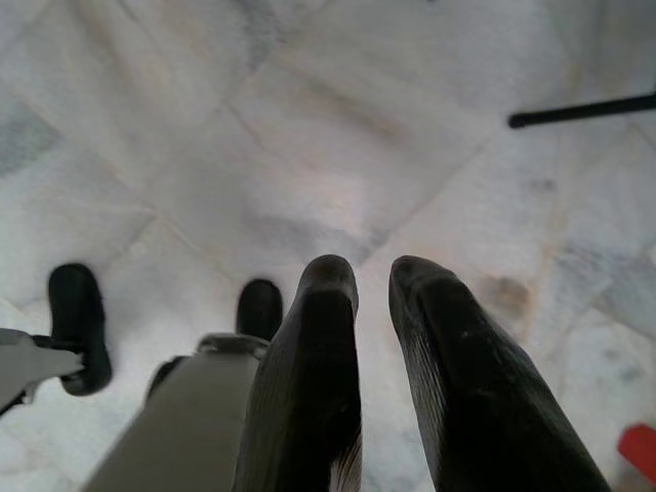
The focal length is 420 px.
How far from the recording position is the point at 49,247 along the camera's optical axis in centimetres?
63.5

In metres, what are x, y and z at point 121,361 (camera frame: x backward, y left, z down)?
(-0.650, 0.328, 0.189)

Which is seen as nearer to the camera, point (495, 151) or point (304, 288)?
point (304, 288)

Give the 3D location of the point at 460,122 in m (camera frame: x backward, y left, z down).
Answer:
(-0.671, -0.212, -0.192)

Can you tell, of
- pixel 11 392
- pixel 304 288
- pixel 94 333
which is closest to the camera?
pixel 304 288

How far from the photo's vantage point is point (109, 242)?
2.098 feet

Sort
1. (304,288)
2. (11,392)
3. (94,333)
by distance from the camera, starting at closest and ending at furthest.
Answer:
(304,288)
(11,392)
(94,333)

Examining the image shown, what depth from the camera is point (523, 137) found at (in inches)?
26.93

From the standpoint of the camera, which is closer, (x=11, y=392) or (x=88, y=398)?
(x=11, y=392)

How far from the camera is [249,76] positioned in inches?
25.38

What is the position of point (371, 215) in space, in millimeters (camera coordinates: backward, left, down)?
(-668, -67, -41)

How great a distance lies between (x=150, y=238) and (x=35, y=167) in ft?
0.660

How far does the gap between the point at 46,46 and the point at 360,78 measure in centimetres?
47.9

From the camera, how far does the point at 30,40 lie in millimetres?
625

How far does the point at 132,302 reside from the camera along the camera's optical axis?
646 millimetres

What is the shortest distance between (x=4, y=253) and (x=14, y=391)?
0.293m

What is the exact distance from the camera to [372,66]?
0.656m

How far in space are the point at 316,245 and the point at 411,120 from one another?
25.2cm

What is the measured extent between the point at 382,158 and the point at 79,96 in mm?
476

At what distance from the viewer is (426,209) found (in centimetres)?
67.5

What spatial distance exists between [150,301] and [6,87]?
38.7 centimetres

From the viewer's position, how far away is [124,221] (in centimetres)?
64.0

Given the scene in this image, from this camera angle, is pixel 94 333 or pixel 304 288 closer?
pixel 304 288
